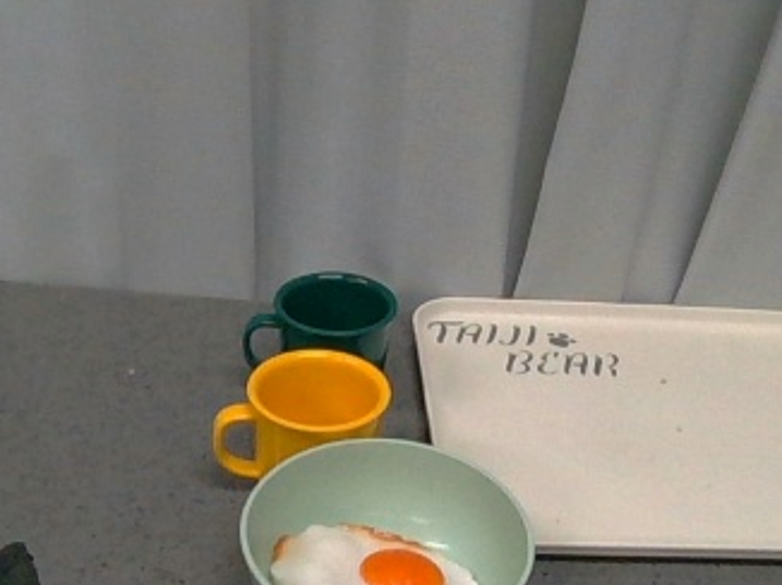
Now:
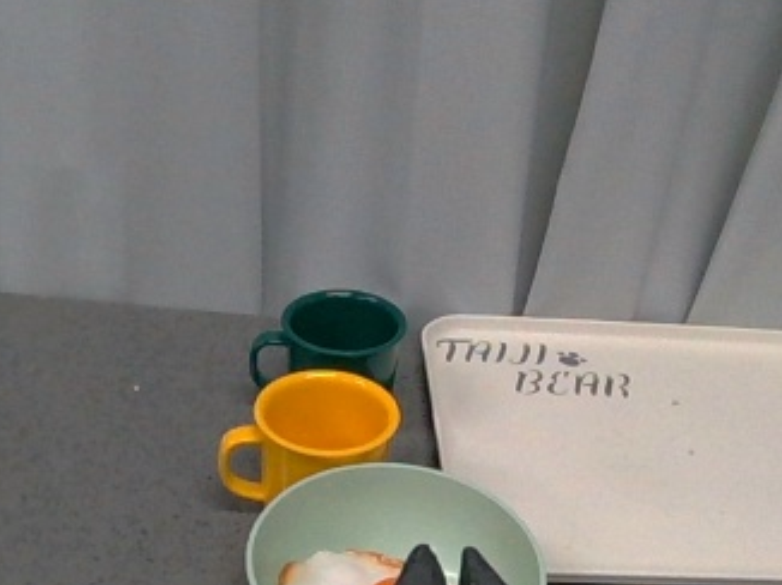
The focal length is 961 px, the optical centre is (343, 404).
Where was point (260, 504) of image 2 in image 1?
[254, 480]
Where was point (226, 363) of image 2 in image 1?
[220, 346]
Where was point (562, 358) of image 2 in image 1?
[552, 339]
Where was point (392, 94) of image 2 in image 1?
[381, 80]
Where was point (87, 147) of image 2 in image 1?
[81, 135]
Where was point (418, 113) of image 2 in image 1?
[407, 98]
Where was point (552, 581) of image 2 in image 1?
[541, 553]
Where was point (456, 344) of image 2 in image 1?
[447, 326]
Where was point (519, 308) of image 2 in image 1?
[509, 290]
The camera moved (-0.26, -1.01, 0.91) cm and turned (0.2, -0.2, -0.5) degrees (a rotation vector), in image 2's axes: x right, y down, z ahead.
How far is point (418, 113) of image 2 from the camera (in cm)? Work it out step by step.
Match in image 1: (407, 98)
Lens distortion: small
Without the rotation = (407, 98) rotated by (-0.2, 0.2, 0.5) degrees = (413, 102)
Parallax in y = 102 - 113 = -11 px
Pixels from centre = 102 - 404 = -302 px
Depth = (focal length × move down - pixels from centre × move ahead) / parallax = (961 × (-1.01) - (-302) × 0.91) / (-11) = (-970.61 - (-274.82)) / (-11) = -695.79 / (-11) = 63.3 cm
